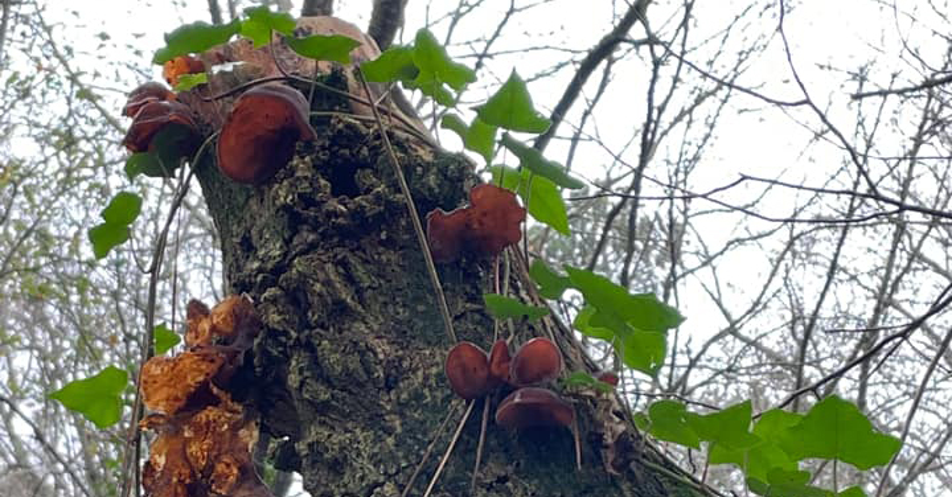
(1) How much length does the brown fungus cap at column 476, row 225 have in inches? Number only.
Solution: 2.1
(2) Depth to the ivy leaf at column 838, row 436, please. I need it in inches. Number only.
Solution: 26.4
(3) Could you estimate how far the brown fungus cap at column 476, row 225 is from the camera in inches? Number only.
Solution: 27.8
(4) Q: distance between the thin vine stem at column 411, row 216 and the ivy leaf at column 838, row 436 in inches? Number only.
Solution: 9.6
